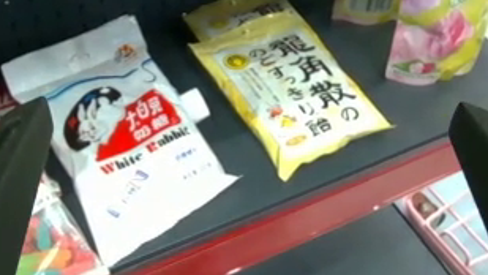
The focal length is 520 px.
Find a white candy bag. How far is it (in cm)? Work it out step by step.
Pixel: (138, 157)
Edge pixels: (62, 163), (175, 91)
Size in pixels = √((175 - 62)² + (163 - 91)²) = 134 px
Real size ≈ 12.4 cm
Depth = focal length × real size / size in pixels = 520 × 12.4 / 134 = 48.1 cm
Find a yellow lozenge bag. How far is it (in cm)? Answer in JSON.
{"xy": [305, 108], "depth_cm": 50.7}
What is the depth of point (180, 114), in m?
0.480
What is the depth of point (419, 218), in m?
0.892
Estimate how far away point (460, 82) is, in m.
0.572
